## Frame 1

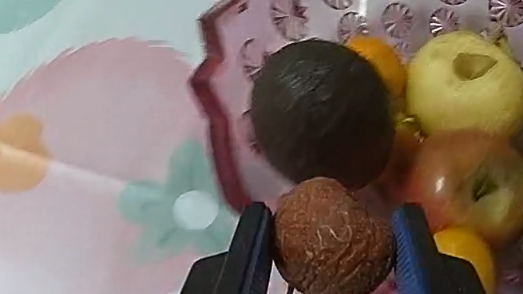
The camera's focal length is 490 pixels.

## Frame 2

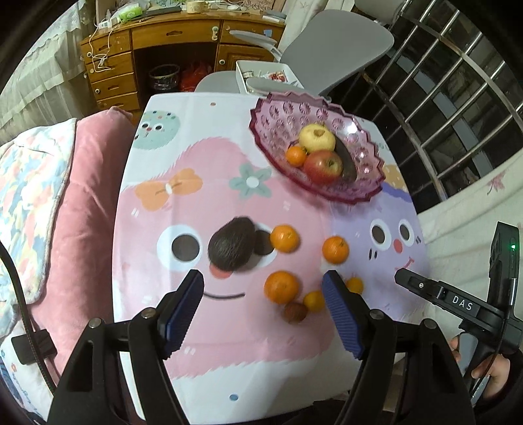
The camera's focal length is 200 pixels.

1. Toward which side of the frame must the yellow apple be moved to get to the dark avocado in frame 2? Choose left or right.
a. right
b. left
b.
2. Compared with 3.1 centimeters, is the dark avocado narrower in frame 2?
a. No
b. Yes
a.
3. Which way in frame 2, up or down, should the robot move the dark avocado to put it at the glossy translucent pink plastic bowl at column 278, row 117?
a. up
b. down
a.
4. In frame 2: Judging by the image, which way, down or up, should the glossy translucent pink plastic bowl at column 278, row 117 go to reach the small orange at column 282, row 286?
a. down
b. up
a.
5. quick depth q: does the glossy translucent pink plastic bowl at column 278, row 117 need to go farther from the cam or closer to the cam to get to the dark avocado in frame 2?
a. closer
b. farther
a.
